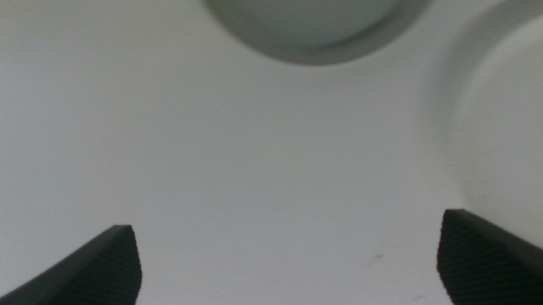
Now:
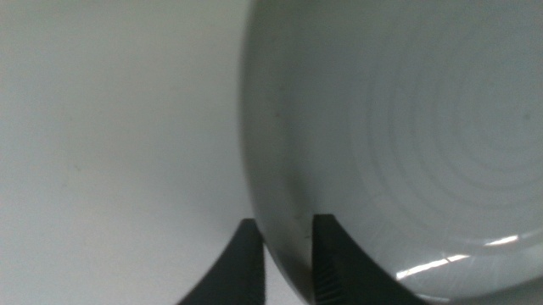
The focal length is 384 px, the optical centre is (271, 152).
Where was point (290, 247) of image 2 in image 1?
[230, 16]
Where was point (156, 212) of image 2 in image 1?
[179, 14]
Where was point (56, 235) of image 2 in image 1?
[143, 29]
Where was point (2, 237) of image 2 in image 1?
[125, 33]
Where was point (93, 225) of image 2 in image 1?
[156, 23]
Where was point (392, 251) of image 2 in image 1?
on the gripper
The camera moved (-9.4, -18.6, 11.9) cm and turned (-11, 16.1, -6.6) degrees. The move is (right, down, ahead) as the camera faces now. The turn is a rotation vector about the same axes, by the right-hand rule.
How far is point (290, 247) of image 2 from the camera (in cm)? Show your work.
In image 1: (230, 16)
Lens distortion: small
Without the rotation = (230, 16) rotated by (11, -16.1, 6.6) degrees = (128, -100)
Disparity in y = -100 − 247 = -347 px
Pixels from centre = -100 − 152 = -252 px
Depth = (focal length × move down − pixels from centre × move ahead) ÷ disparity = (384 × (-18.6) − (-252) × 11.9) ÷ (-347) = (-7142.4 − (-2998.8)) ÷ (-347) = -4143.6 ÷ (-347) = 11.9 cm
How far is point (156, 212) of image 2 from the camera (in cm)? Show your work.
In image 1: (179, 14)
Lens distortion: small
Without the rotation = (179, 14) rotated by (11, -16.1, 6.6) degrees = (62, -120)
Disparity in y = -120 − 212 = -332 px
Pixels from centre = -120 − 152 = -272 px
Depth = (focal length × move down − pixels from centre × move ahead) ÷ disparity = (384 × (-18.6) − (-272) × 11.9) ÷ (-332) = (-7142.4 − (-3236.8)) ÷ (-332) = -3905.6 ÷ (-332) = 11.8 cm
